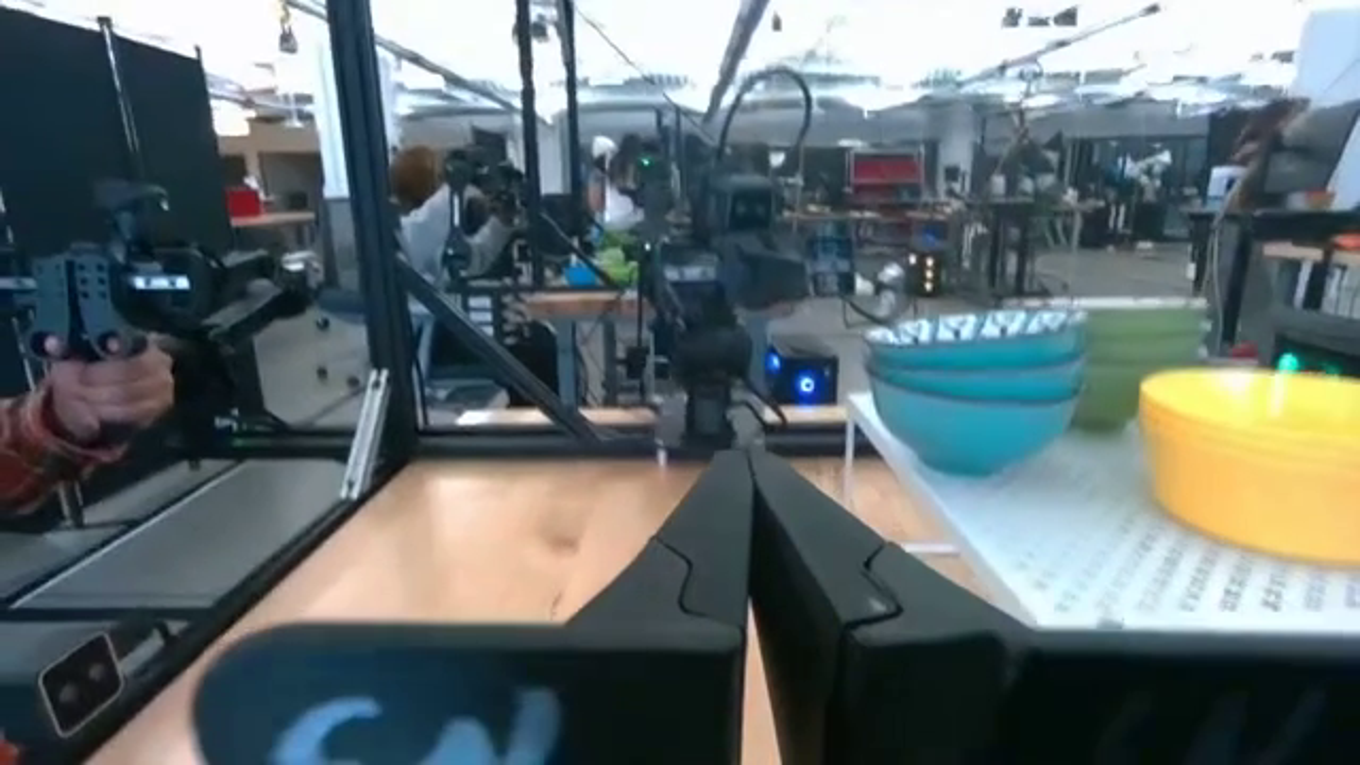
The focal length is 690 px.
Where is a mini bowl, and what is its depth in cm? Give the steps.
Location: (1035, 383)
Opposite edges: (898, 384), (1083, 378)
Apparent size = sqrt((1083 - 898)**2 + (384 - 378)**2) = 185 px
Actual size ~ 9.0 cm
Distance from the camera = focal length * actual size / apparent size = 690 * 9.0 / 185 = 33.6 cm
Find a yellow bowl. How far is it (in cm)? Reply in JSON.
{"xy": [1271, 502], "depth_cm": 29.0}
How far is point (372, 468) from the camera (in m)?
0.814
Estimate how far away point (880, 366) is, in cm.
39.0
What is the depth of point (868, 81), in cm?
404.3
